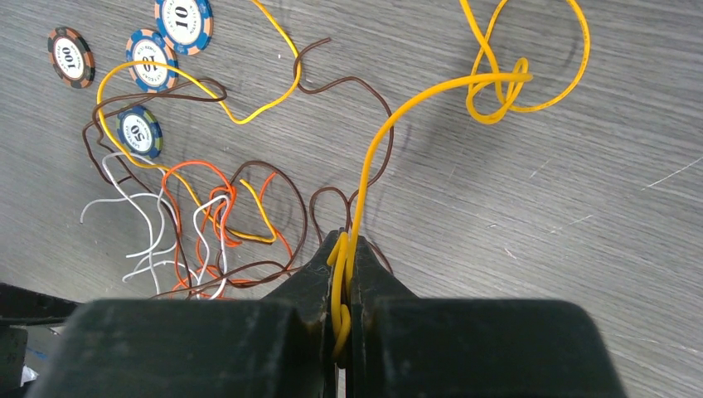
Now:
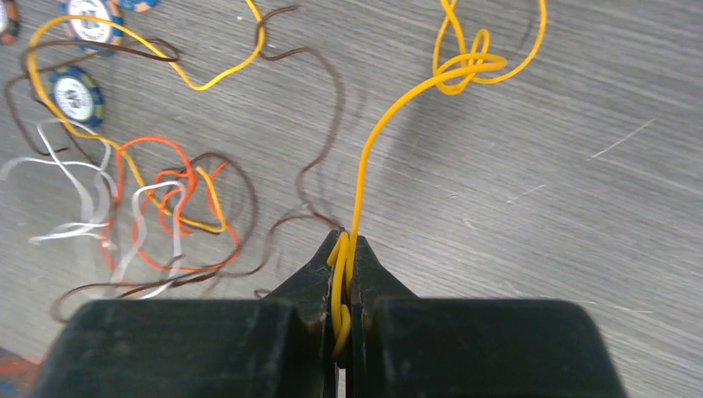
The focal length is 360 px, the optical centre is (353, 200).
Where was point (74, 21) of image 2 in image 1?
[137, 65]
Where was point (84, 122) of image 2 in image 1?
[145, 153]
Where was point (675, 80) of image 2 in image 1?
out of view
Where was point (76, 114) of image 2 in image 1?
[139, 147]
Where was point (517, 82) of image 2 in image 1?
[559, 110]
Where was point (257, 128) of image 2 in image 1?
[297, 157]
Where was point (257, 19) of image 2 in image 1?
[295, 56]
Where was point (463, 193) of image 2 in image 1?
[504, 222]
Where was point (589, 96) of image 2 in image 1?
[641, 123]
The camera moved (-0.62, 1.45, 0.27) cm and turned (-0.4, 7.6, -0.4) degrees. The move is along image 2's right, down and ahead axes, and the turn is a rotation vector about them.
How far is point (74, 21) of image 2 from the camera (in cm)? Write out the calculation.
Match in image 1: (137, 65)
Lens distortion: small
Corrected for the turn = (137, 65) rotated by (0.4, -7.6, 0.4) degrees = (66, 47)
Disparity in y = 47 - 21 = 26 px
Pixels from centre = 47 - 200 = -153 px
Depth = (focal length * move down - pixels from centre * move ahead) / disparity = (360 * 1.45 - (-153) * 0.27) / 26 = (522 - (-41.31)) / 26 = 563.31 / 26 = 21.7 cm
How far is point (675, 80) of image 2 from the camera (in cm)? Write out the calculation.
Match in image 1: out of view, so can't triangulate
Depth ~ 15.4 cm
